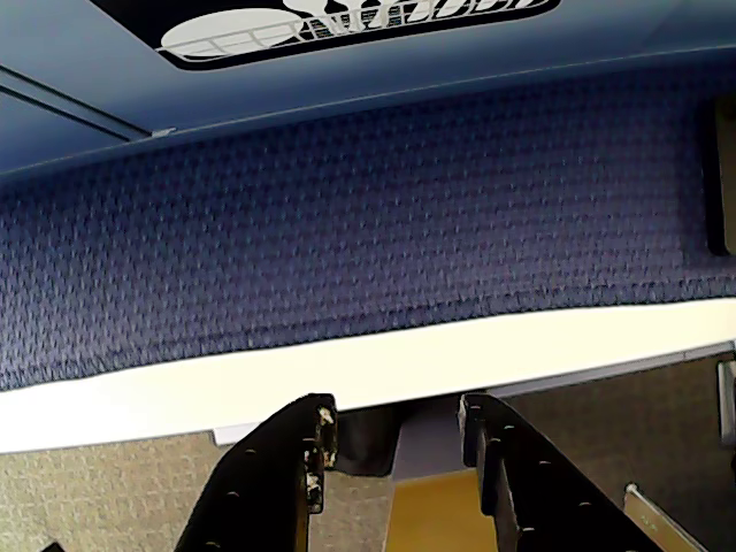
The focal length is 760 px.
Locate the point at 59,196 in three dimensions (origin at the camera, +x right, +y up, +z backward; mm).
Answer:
(-156, 36, -342)

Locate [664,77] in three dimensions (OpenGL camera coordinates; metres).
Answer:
(0.120, 0.087, -0.328)

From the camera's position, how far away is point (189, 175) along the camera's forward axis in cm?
34.0

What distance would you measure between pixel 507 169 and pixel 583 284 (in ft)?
0.205

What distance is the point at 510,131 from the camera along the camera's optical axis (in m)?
0.332

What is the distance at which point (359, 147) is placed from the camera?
0.336m

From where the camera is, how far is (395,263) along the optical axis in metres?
0.341

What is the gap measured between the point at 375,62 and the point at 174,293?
146 millimetres

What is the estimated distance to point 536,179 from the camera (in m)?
0.335

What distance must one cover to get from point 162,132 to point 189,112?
3.3cm

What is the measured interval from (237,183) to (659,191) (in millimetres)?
190

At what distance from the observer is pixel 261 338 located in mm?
349

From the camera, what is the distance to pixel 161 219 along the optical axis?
34.3cm

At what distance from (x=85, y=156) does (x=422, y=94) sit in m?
0.157

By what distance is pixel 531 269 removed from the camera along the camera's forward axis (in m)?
0.339

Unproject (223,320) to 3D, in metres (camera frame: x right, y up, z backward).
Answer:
(-0.079, -0.022, -0.347)

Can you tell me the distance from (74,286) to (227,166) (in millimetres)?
94

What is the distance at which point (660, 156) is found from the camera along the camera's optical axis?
1.089 ft
